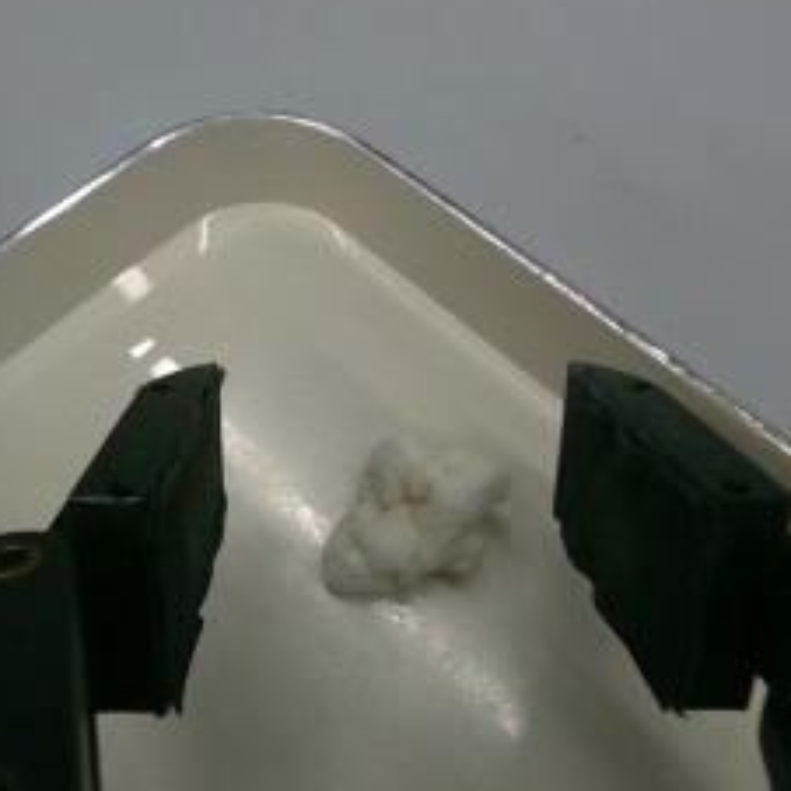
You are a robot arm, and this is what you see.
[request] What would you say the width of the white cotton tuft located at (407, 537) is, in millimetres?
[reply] About 19mm across.
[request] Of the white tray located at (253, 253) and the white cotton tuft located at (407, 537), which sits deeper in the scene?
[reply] The white tray lies farther out.
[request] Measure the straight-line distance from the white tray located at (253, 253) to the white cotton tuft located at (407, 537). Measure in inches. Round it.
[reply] Roughly 3in.
